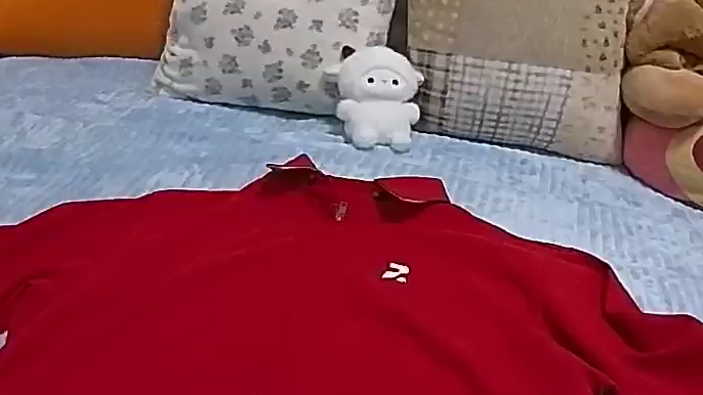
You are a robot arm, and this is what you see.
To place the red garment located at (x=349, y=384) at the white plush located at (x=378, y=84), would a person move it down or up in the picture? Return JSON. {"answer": "up"}
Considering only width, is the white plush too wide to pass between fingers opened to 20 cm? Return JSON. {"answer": false}
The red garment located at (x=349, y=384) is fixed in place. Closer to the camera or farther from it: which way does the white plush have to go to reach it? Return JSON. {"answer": "closer"}
